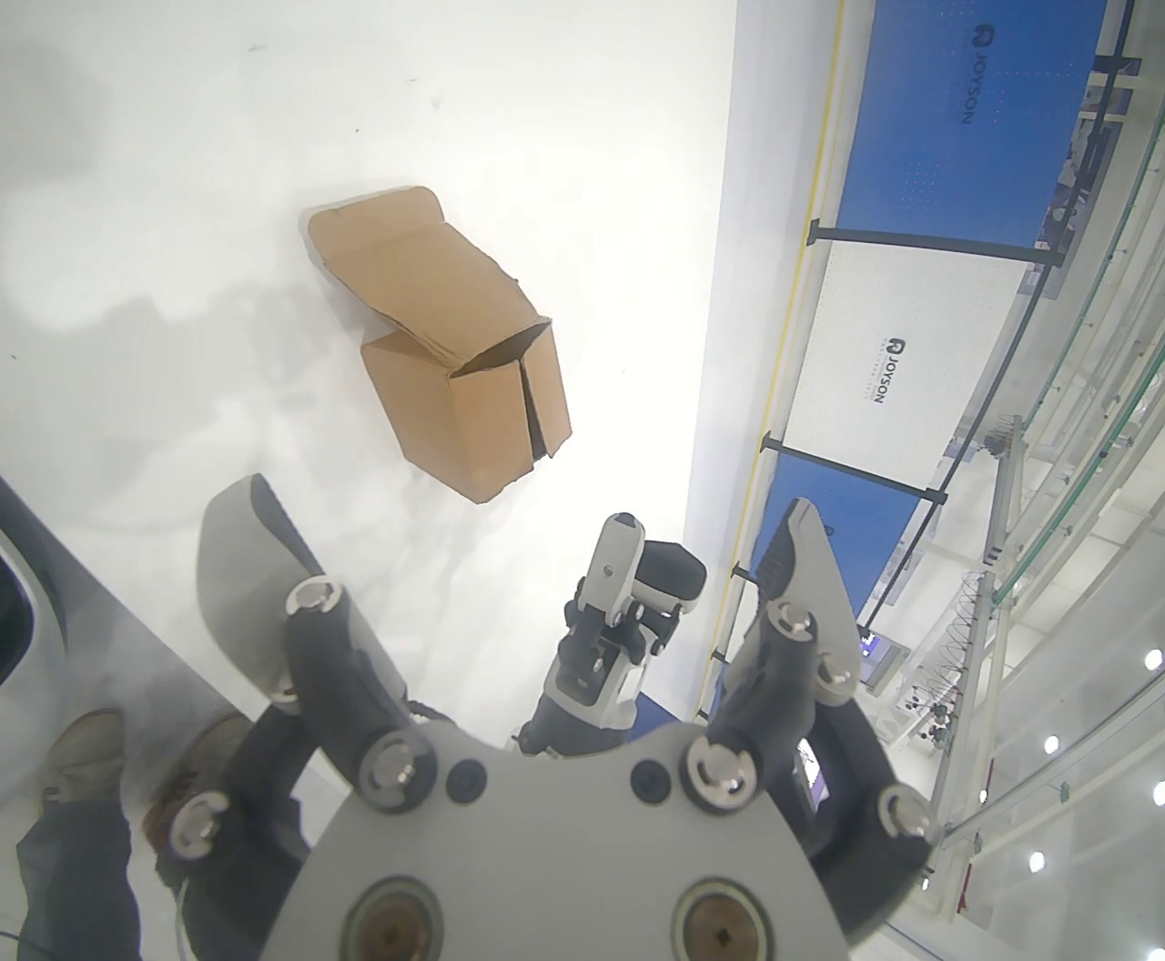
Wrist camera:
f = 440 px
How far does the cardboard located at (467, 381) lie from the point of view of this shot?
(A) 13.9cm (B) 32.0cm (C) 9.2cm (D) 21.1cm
D
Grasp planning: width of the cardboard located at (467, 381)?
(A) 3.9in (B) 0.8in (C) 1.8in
A
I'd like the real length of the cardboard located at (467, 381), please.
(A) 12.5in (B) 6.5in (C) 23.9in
B
